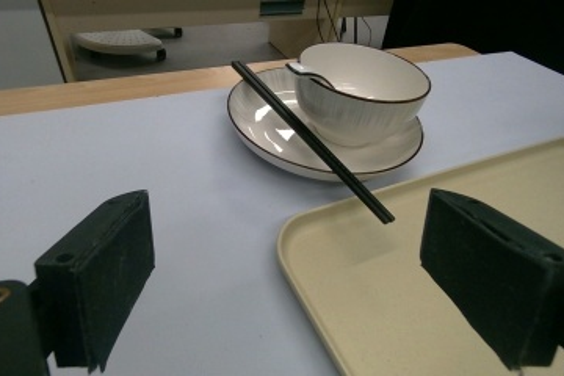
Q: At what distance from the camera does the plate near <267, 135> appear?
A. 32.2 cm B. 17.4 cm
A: A
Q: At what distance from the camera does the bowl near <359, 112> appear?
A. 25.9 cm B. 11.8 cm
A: A
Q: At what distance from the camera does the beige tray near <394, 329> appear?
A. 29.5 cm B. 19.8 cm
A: B
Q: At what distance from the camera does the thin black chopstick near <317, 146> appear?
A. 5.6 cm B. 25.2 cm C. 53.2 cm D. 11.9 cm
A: B
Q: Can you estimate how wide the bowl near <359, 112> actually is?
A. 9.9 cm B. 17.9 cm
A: A
